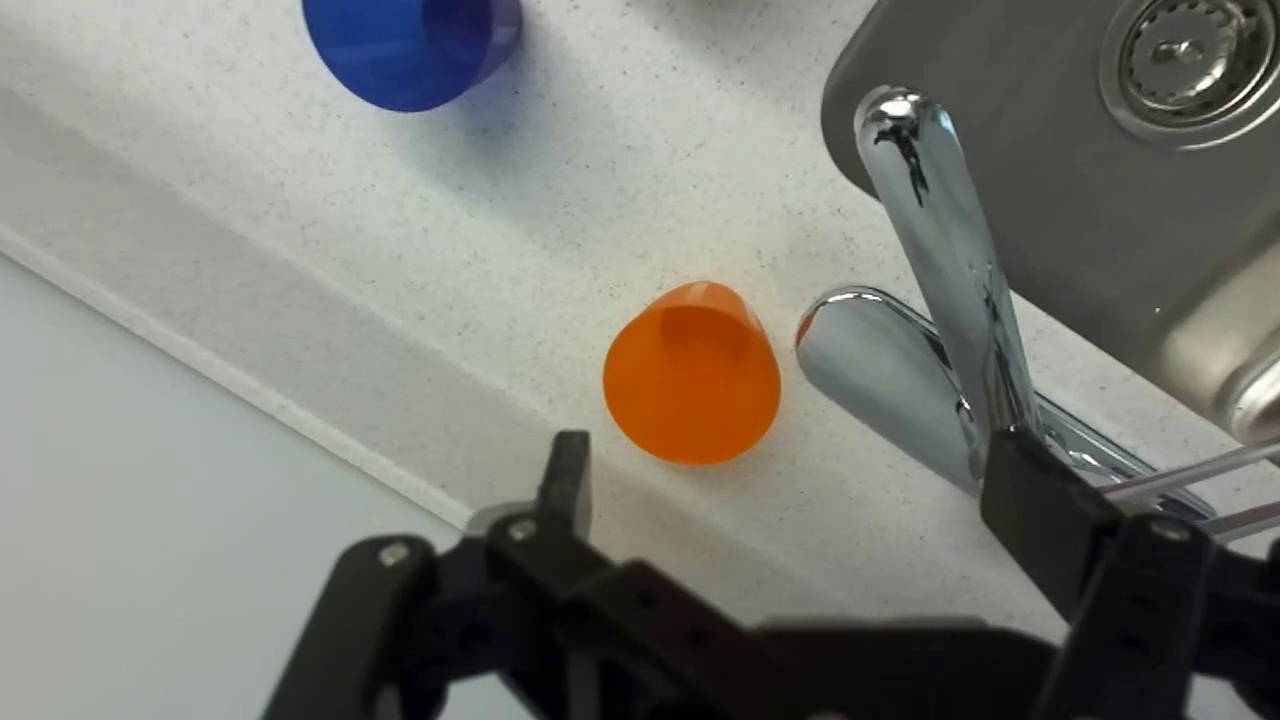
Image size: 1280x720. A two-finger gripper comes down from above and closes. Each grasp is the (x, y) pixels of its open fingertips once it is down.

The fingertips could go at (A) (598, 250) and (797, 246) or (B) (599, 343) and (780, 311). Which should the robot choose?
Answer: B

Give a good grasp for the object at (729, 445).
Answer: [[612, 327], [789, 372]]

